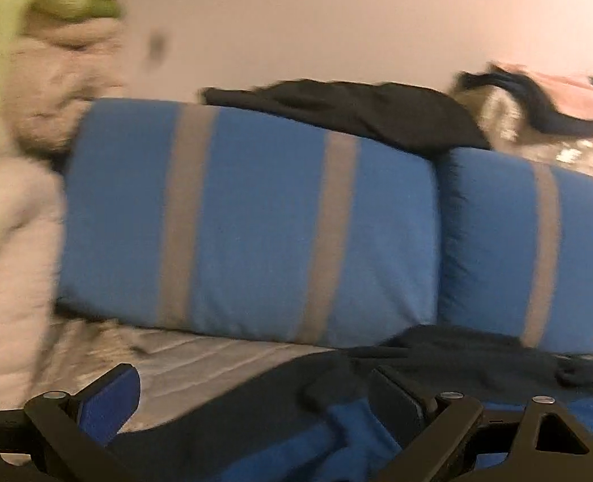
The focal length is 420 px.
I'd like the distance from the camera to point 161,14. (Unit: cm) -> Roughly 79.5 cm from the viewpoint.
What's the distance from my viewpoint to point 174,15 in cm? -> About 79.7 cm from the camera.
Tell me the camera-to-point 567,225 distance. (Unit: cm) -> Estimated at 60.7 cm.
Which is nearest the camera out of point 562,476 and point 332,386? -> Looks like point 562,476.
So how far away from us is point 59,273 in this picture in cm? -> Close to 49.2 cm.
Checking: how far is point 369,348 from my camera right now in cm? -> That's 54.7 cm.
